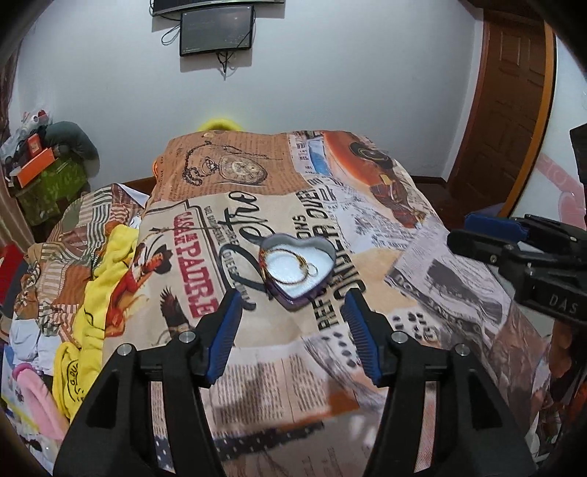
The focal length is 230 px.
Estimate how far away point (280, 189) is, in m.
0.52
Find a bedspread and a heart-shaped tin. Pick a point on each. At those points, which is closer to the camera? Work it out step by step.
Bedspread: at (367, 228), depth ≈ 36.1 cm
Heart-shaped tin: at (294, 295), depth ≈ 24.8 cm
Comparison: 24.8 < 36.1
Closer: heart-shaped tin
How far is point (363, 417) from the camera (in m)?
0.14
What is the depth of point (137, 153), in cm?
113.4
